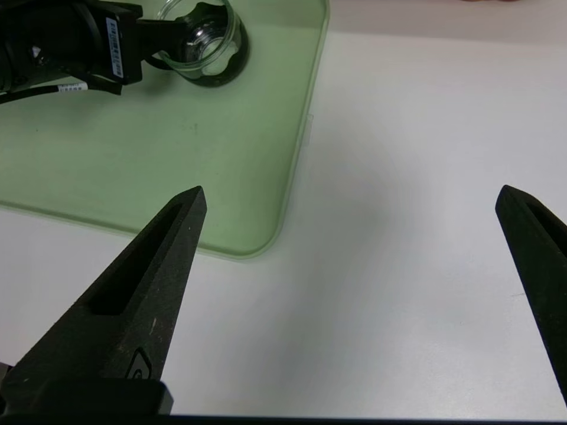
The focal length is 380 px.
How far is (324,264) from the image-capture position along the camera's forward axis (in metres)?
0.318

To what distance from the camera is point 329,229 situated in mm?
323

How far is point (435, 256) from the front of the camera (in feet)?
0.969

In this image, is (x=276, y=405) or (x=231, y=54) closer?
(x=276, y=405)

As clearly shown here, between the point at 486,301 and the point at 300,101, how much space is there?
231 millimetres

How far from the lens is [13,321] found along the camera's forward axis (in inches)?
15.30

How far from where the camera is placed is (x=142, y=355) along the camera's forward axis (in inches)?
3.08

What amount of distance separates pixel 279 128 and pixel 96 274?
22.0 centimetres

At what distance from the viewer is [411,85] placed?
329 millimetres

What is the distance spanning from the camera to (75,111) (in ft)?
1.372

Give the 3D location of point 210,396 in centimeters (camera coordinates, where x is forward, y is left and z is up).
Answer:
(32.2, 6.0, -15.3)

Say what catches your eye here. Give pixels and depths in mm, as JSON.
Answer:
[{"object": "tray", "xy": [113, 165], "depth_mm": 393}]

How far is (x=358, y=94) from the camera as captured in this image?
0.340 m

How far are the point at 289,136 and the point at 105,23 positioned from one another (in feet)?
0.531

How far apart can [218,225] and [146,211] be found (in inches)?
2.95

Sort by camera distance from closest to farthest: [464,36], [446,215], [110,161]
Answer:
1. [446,215]
2. [464,36]
3. [110,161]

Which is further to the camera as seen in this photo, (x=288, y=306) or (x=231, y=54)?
(x=231, y=54)

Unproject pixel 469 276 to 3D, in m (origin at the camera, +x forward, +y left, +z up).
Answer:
(0.286, -0.145, -0.050)
